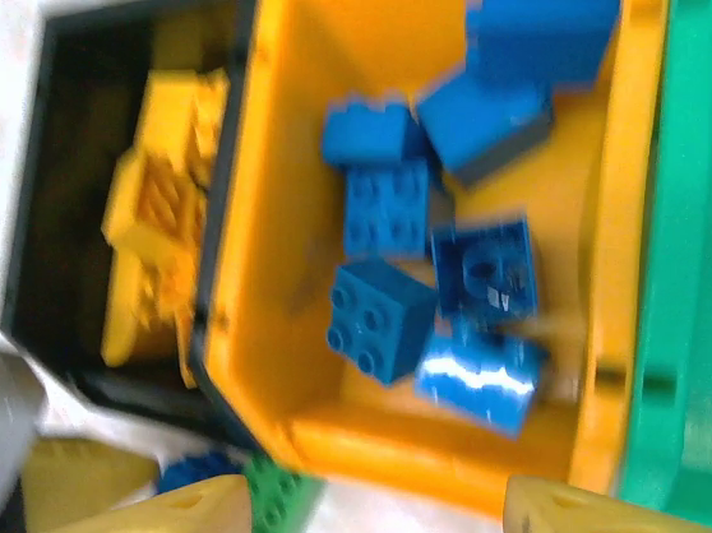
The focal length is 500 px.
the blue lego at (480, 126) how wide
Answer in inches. The blue lego at (480, 126): about 1.5 in.
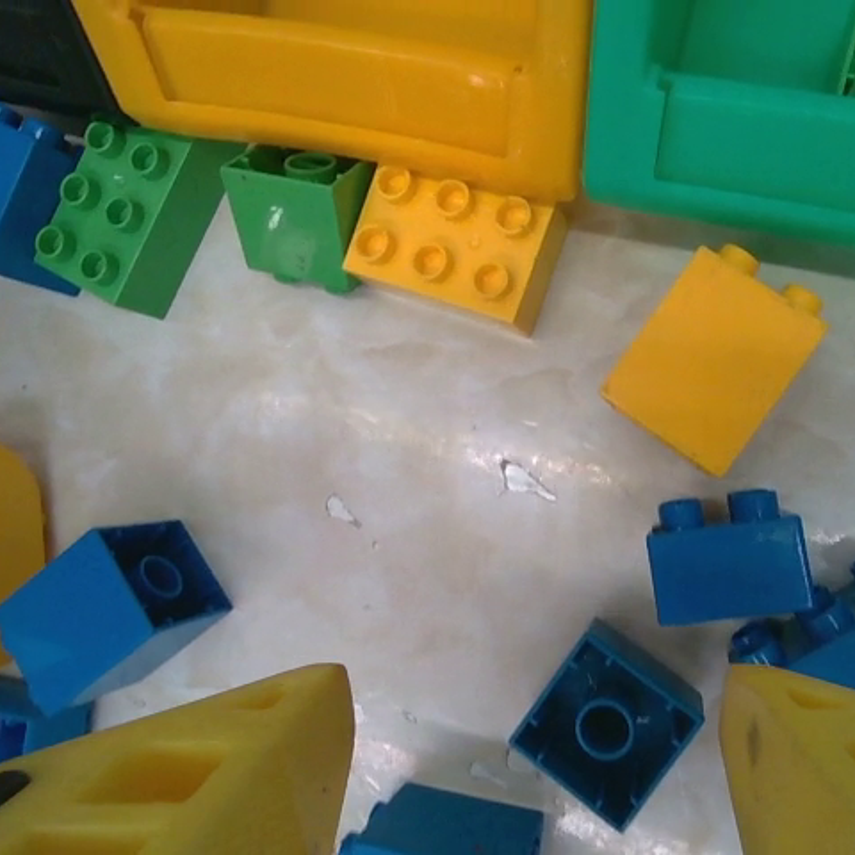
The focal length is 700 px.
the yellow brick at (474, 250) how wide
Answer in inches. The yellow brick at (474, 250): about 1.1 in.
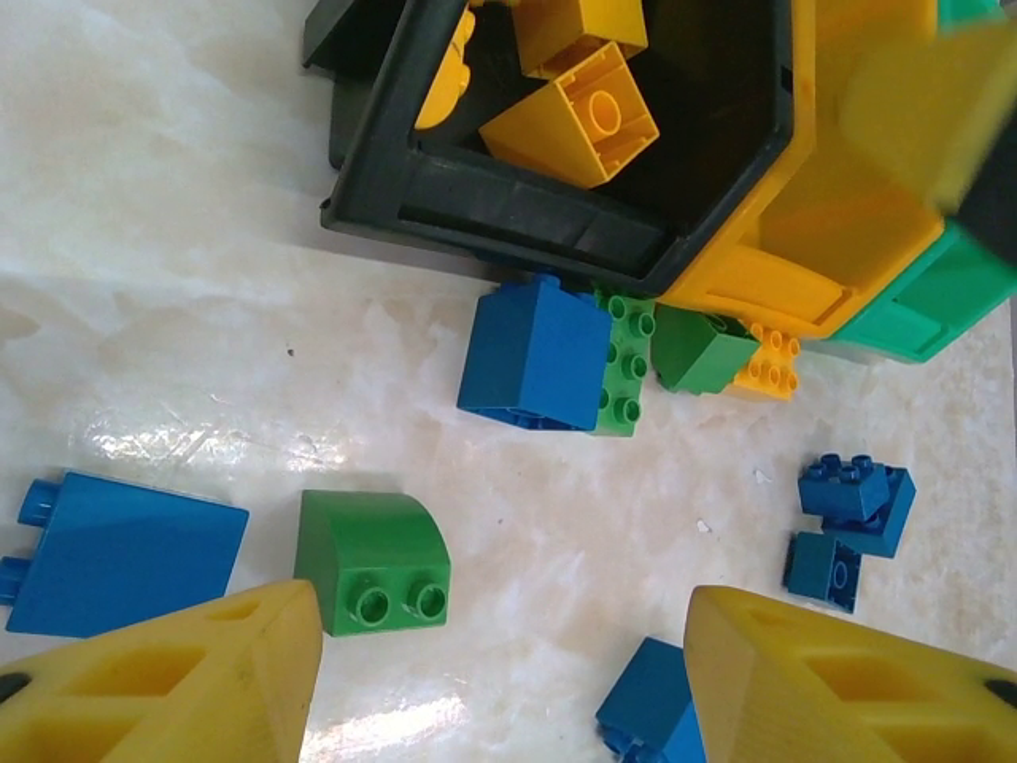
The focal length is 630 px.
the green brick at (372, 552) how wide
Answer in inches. The green brick at (372, 552): about 1.6 in.
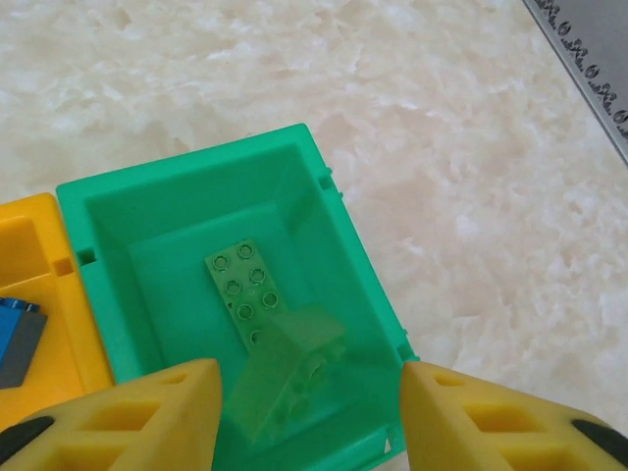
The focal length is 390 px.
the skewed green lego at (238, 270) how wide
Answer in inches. The skewed green lego at (238, 270): about 1.2 in.
